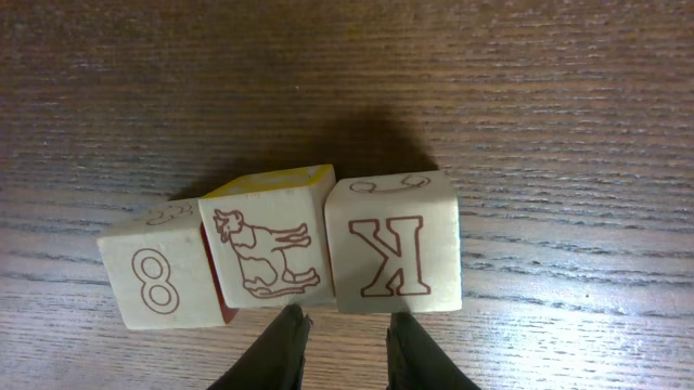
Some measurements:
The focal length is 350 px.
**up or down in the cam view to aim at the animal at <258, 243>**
up

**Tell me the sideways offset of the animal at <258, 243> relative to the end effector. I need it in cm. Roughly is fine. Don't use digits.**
left: two centimetres

